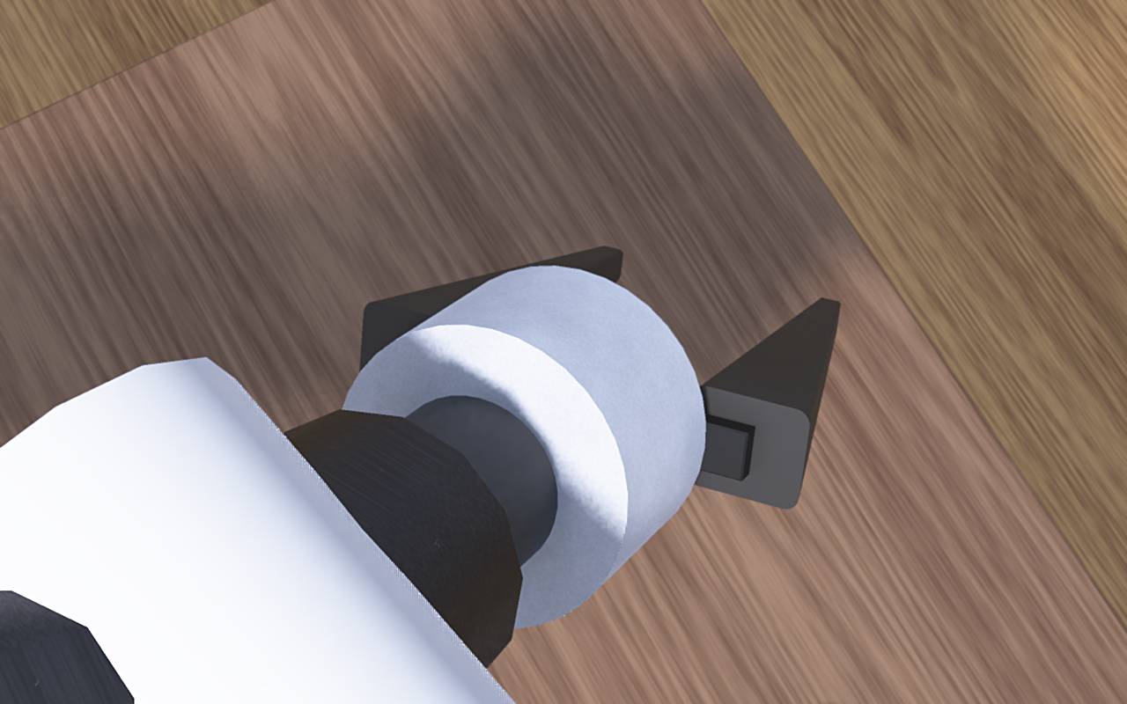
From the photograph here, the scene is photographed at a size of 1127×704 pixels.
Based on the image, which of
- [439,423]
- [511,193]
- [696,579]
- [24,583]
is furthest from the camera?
[511,193]

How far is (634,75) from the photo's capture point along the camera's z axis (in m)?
0.949

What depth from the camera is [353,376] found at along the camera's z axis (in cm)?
89.8

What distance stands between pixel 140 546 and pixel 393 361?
142 millimetres

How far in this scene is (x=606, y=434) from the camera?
53.4 centimetres

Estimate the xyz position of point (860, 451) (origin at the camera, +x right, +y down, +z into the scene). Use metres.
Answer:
(0.110, 0.037, 0.889)

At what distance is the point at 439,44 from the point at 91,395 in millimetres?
539

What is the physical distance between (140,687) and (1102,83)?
157.5 cm

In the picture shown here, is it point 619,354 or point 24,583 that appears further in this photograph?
point 619,354

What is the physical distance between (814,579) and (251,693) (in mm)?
484

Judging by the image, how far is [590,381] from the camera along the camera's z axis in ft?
1.762

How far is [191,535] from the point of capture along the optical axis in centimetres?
42.0

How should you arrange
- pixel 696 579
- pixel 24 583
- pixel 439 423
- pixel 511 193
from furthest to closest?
pixel 511 193 > pixel 696 579 > pixel 439 423 > pixel 24 583

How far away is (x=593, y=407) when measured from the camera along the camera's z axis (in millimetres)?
534

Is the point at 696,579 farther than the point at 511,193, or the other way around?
the point at 511,193

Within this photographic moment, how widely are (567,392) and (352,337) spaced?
37.8cm

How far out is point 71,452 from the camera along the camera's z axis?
42.4 cm

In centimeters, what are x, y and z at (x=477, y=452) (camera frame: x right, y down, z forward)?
(-1.9, 2.2, 52.0)

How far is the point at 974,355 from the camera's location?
178.7 centimetres

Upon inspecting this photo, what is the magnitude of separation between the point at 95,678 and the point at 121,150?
551 millimetres

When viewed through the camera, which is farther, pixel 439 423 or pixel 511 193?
pixel 511 193

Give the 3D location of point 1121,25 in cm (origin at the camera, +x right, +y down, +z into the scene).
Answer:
(44.3, -25.9, 189.8)

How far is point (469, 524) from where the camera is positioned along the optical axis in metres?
0.483
